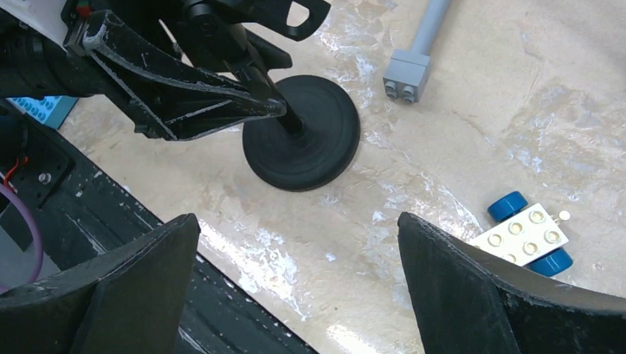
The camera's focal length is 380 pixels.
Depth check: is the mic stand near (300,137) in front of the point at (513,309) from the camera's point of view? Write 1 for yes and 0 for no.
0

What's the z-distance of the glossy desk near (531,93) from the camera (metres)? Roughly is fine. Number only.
0.32

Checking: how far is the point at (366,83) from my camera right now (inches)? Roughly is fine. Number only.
14

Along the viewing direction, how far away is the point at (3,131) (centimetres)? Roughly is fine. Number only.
42

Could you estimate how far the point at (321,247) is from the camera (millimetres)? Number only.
335

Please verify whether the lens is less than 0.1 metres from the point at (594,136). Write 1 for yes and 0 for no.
0

